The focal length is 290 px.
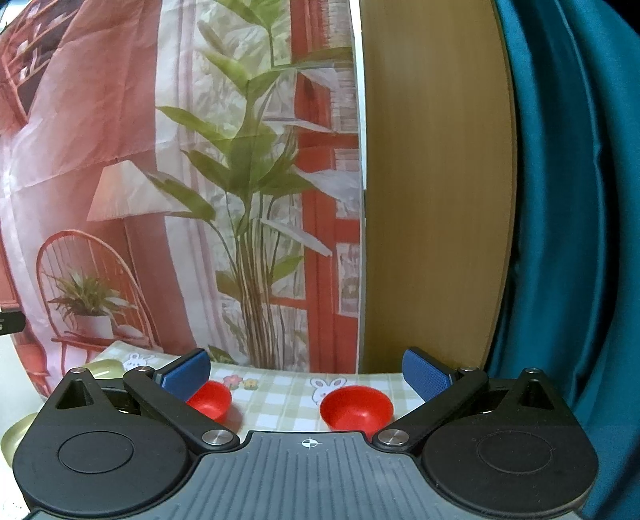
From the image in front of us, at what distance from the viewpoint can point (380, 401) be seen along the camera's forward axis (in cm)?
46.0

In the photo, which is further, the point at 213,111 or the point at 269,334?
the point at 269,334

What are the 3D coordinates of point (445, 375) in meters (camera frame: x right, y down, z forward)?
(0.048, 0.032, 0.092)

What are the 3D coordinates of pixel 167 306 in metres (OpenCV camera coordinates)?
(-0.323, 0.057, 0.650)

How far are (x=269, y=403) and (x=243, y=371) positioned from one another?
0.407 feet

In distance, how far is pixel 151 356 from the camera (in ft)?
2.166

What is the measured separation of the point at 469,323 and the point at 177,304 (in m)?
0.640

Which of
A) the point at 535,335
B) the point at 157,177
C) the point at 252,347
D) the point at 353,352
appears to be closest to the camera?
the point at 535,335

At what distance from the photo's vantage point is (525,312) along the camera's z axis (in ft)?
1.487

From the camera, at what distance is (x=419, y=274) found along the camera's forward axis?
0.555 meters

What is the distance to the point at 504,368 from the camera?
519 millimetres

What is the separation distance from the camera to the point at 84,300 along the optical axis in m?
0.660

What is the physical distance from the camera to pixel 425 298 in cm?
56.7

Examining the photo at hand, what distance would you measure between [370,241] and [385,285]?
3.64 inches

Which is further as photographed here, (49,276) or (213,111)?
(49,276)

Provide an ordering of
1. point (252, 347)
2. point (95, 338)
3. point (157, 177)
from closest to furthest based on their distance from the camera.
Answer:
point (157, 177), point (252, 347), point (95, 338)

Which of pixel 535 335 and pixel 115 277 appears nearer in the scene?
pixel 535 335

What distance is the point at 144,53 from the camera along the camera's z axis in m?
0.414

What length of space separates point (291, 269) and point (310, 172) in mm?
185

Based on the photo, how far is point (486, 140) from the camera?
436mm

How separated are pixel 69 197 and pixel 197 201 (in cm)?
35.9

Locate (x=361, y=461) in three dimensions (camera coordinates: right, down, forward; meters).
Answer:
(0.011, 0.035, 0.051)

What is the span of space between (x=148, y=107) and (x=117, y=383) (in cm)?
59.0
